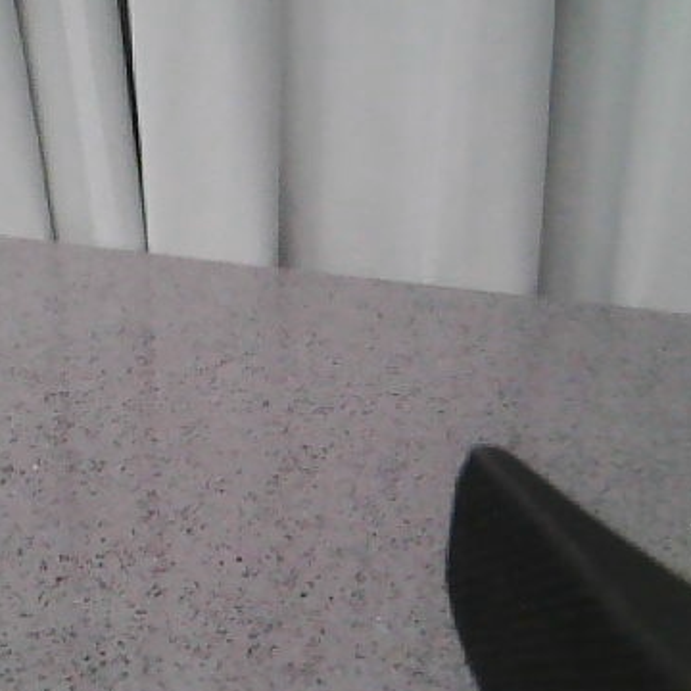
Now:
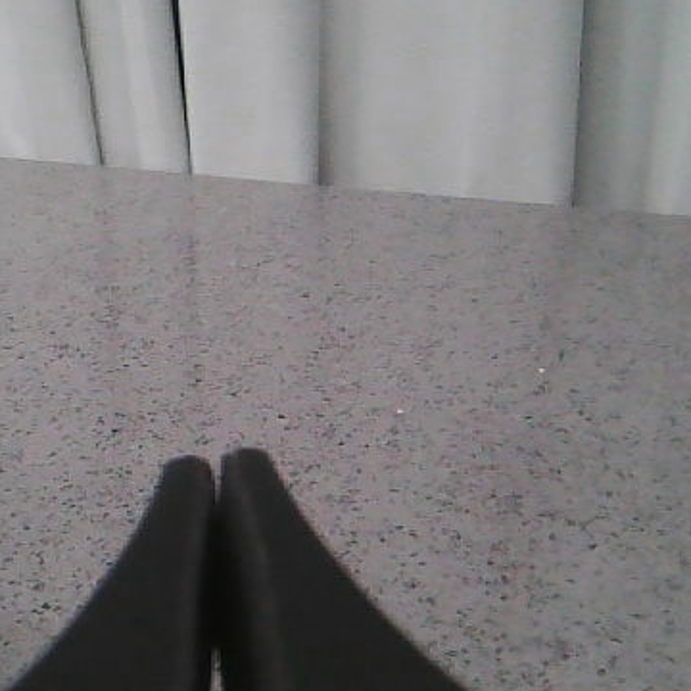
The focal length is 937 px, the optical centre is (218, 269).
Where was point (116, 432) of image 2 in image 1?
[60, 581]
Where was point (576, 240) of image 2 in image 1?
[544, 338]
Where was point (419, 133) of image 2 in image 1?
[382, 216]
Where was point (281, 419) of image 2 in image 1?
[239, 563]
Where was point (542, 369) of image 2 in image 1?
hidden
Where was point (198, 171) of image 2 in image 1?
[154, 250]
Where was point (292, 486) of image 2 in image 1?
[251, 652]
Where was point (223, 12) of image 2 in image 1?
[180, 91]
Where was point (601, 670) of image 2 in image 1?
out of view
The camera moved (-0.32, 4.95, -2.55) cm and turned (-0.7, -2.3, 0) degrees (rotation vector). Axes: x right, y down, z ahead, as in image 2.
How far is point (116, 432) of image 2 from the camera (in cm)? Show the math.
Match in image 1: (60, 581)
Lens distortion: small
Corrected for the turn = (60, 581) rotated by (0.7, 2.3, 0) degrees = (99, 567)
Shift in y = 567 - 432 = 135 px
Pixels from centre = 567 - 269 = 298 px
Depth = (focal length * move down - pixels from centre * move ahead) / shift = (937 * 4.95 - 298 * (-2.55)) / 135 = (4638.15 - (-759.9)) / 135 = 5398.05 / 135 = 40.0 cm
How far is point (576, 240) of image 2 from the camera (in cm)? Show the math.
Match in image 1: (544, 338)
Lens distortion: small
Corrected for the turn = (544, 338) rotated by (0.7, 2.3, 0) degrees = (586, 327)
Shift in y = 327 - 240 = 87 px
Pixels from centre = 327 - 269 = 58 px
Depth = (focal length * move down - pixels from centre * move ahead) / shift = (937 * 4.95 - 58 * (-2.55)) / 87 = (4638.15 - (-147.9)) / 87 = 4786.05 / 87 = 55.0 cm
